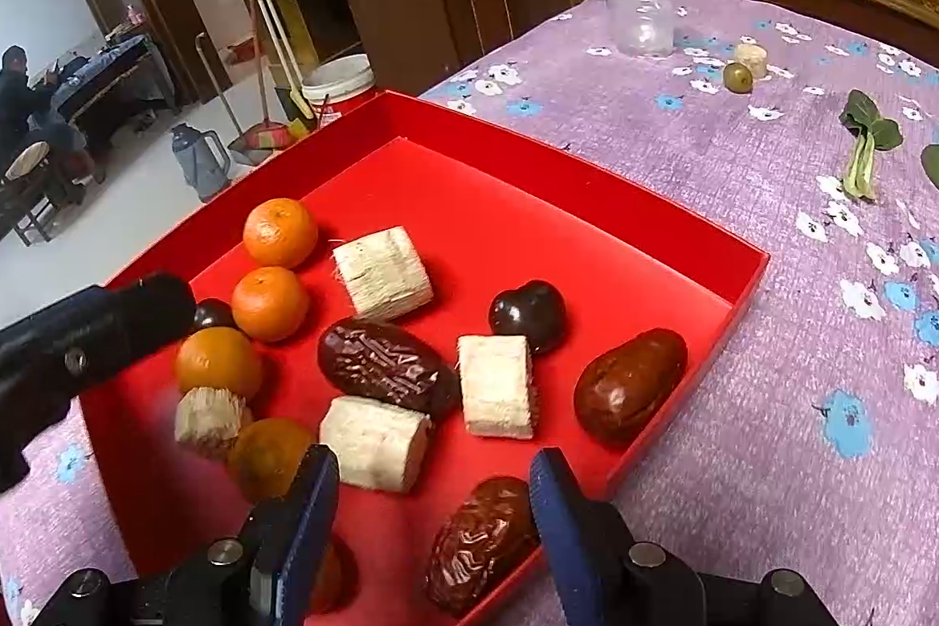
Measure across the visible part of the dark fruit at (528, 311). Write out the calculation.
True span ≈ 2.8 cm
Endpoints: (497, 296), (565, 329)
Span in the image = √((565 − 497)² + (329 − 296)²) = 76 px
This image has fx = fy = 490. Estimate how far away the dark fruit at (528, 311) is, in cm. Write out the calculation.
Depth = focal length × true span / span in the image = 490 × 2.8 / 76 = 18.1 cm
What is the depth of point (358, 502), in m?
0.161
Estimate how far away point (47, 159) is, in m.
2.337
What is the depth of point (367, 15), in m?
1.378
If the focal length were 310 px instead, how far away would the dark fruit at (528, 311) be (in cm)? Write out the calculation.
Depth = focal length × true span / span in the image = 310 × 2.8 / 76 = 11.4 cm
